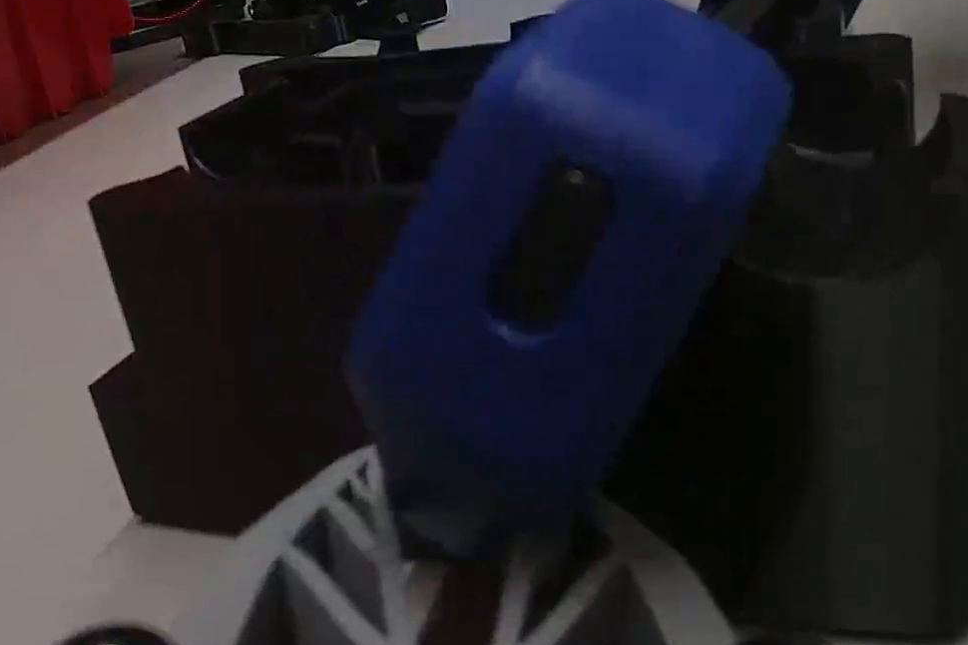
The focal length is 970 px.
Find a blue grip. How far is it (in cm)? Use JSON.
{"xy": [551, 267], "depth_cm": 8.1}
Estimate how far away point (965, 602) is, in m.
0.11
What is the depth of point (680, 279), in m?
0.08
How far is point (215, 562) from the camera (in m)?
0.15
